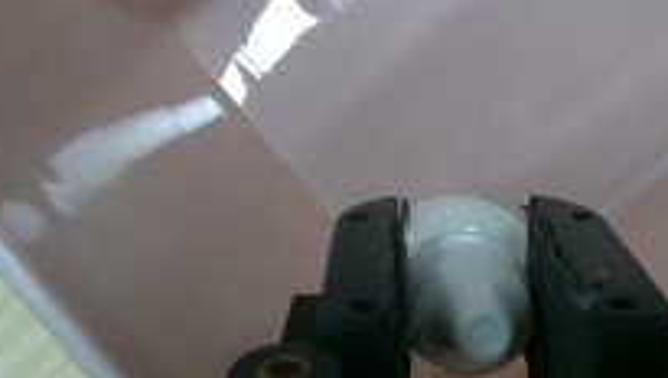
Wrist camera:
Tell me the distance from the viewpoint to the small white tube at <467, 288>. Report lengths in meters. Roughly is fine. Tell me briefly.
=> The camera sees the small white tube at <467, 288> at a depth of 0.09 meters.
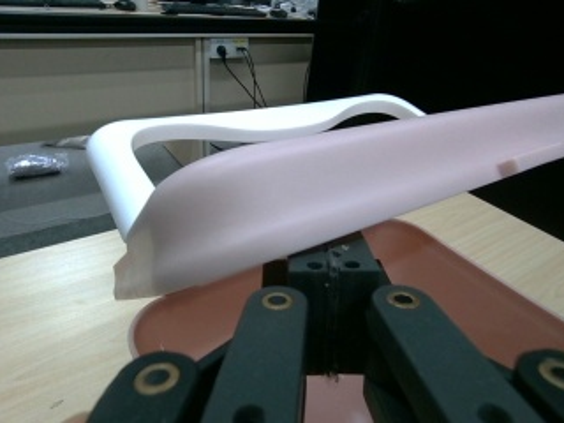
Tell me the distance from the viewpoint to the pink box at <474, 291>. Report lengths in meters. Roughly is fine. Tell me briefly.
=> The camera sees the pink box at <474, 291> at a depth of 0.26 meters.
